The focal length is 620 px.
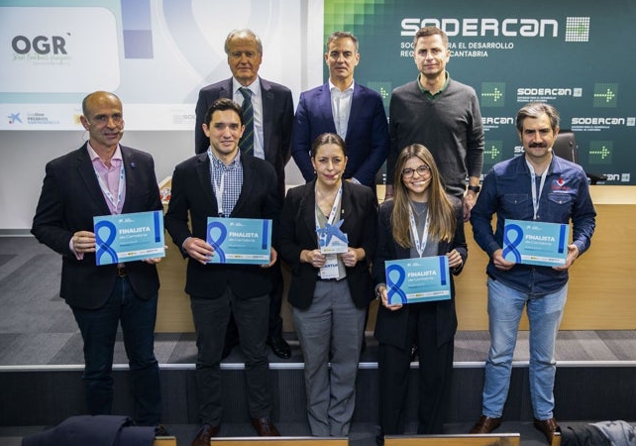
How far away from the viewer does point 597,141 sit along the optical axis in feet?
19.1

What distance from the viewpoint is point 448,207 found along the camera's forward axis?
273 centimetres

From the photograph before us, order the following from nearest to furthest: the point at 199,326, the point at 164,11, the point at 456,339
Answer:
the point at 199,326 → the point at 456,339 → the point at 164,11

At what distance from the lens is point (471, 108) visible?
3149 millimetres

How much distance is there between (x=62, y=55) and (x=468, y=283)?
411 centimetres

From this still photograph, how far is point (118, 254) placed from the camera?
2664mm

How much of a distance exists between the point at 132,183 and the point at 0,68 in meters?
3.73

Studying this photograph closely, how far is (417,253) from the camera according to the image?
2751 millimetres

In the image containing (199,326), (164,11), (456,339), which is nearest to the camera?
(199,326)

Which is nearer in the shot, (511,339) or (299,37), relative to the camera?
(511,339)

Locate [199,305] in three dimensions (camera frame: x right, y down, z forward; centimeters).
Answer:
(-55, 39, 290)

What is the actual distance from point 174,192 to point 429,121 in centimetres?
130

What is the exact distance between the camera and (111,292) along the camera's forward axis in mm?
2732

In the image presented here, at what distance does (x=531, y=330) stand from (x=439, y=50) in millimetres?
1435

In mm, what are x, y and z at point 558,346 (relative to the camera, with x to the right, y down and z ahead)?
(1399, 718, 3617)

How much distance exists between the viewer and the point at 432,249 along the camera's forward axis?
2.74 meters

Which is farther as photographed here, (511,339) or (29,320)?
(29,320)

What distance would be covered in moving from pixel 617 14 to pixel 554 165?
3.62 metres

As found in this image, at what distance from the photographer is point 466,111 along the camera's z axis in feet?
10.3

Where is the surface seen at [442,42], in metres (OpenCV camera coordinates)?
(0.61, -0.89, 3.05)

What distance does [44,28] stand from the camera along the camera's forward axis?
553 cm

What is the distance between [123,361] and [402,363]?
1.62 m

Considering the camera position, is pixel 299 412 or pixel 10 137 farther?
pixel 10 137
